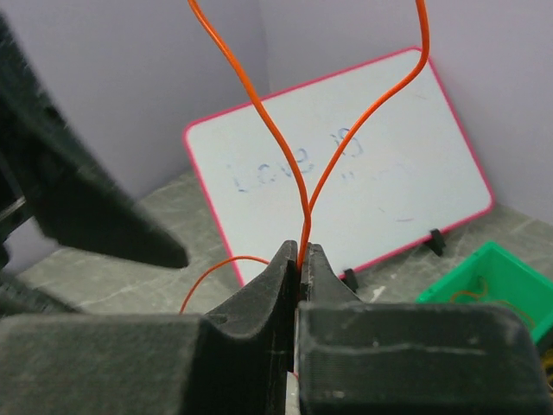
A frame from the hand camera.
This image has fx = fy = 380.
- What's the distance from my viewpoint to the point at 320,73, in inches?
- The camera is 31 inches from the point at 320,73.
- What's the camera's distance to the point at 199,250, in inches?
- Estimated at 26 inches.
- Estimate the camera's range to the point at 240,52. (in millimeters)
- It's 843 millimeters away.
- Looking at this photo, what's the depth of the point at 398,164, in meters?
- The point at 398,164 sits about 0.57 meters away.
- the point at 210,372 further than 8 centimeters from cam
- No
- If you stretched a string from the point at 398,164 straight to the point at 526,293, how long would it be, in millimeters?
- Straight line: 253 millimeters.
